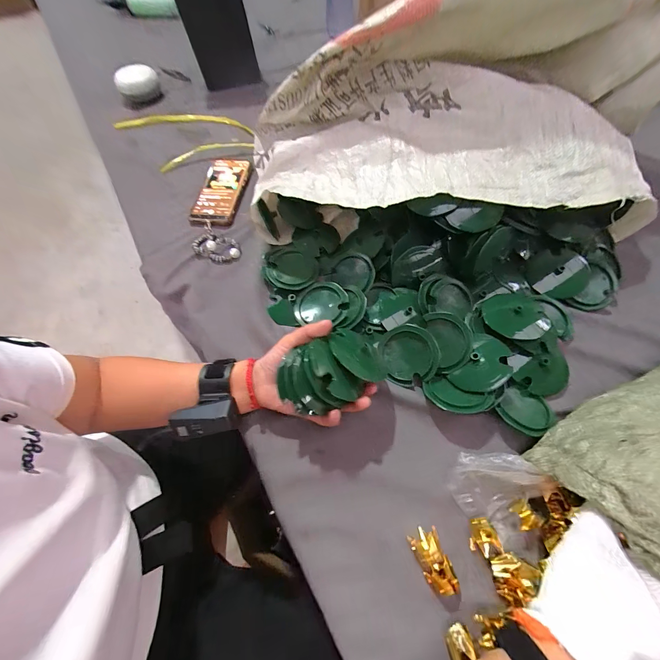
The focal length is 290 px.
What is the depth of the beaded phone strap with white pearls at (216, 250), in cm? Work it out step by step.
Edge pixels: (193, 242), (241, 256)
Real size across the view: about 8.1 cm
Apparent size = sqrt((241 - 193)^2 + (256 - 242)^2) = 50 px
Distance = focal length * real size / apparent size = 290 * 8.1 / 50 = 47.0 cm
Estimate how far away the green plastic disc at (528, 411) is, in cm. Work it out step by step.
Edge pixels: (498, 399), (551, 426)
Real size across the view: about 7.1 cm
Apparent size = sqrt((551 - 498)^2 + (426 - 399)^2) = 59 px
Distance = focal length * real size / apparent size = 290 * 7.1 / 59 = 34.9 cm
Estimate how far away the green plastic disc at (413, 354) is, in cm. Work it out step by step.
Edge pixels: (381, 354), (440, 354)
Real size across the view: about 7.5 cm
Apparent size = 440 - 381 = 59 px
Distance = focal length * real size / apparent size = 290 * 7.5 / 59 = 36.9 cm
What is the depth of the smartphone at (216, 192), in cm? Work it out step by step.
Edge pixels: (234, 159), (209, 224)
Real size across the view: about 12.7 cm
Apparent size = sqrt((234 - 209)^2 + (224 - 159)^2) = 70 px
Distance = focal length * real size / apparent size = 290 * 12.7 / 70 = 52.6 cm
